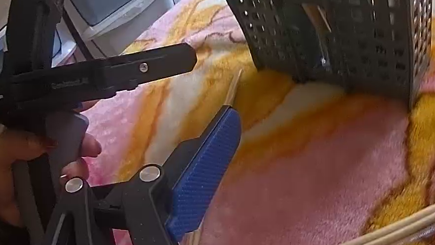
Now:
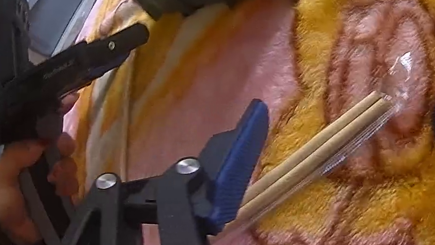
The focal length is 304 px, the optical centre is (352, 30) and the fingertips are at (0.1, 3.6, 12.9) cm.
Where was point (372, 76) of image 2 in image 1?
out of view
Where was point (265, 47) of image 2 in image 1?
[382, 139]
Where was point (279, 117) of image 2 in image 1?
[389, 193]
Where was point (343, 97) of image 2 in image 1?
out of view
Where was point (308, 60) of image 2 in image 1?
[416, 158]
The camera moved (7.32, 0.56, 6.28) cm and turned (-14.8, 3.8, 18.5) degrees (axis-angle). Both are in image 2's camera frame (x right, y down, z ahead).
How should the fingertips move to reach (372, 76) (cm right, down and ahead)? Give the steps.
Match in image 1: out of view, so can't triangulate
Estimated depth: about 13.7 cm
Right of the camera = (x - centre x) * depth / focal length = (372 - 352) * 13.7 / 304 = 0.9 cm
Down from the camera = (y - centre y) * depth / focal length = (76 - 30) * 13.7 / 304 = 2.1 cm
Offset = (right, down, depth) - fingertips = (0.9, 2.1, 13.7) - (0.1, 3.6, 12.9) = (0.8, -1.5, 0.8) cm
Would closing now pinch that exact spot? maybe
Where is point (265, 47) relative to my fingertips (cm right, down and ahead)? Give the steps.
Match in image 1: (382, 139)
Lens distortion: small
Corrected for the turn = (382, 139) rotated by (14.8, -3.8, -18.5) degrees = (380, 46)
Parallax in x = 380 - 265 = 115 px
Pixels from centre = 380 - 352 = 28 px
Depth = (focal length * move right - pixels from centre * move ahead) / parallax = (304 * 7.32 - 28 * 6.28) / 115 = (2225.28 - 175.84) / 115 = 2049.44 / 115 = 17.8 cm
Right of the camera = (x - centre x) * depth / focal length = (265 - 352) * 17.8 / 304 = -5.1 cm
Down from the camera = (y - centre y) * depth / focal length = (47 - 30) * 17.8 / 304 = 1.0 cm
Offset = (right, down, depth) - fingertips = (-5.1, 1.0, 17.8) - (0.1, 3.6, 12.9) = (-5.2, -2.6, 4.9) cm
Would closing now pinch that exact spot? no
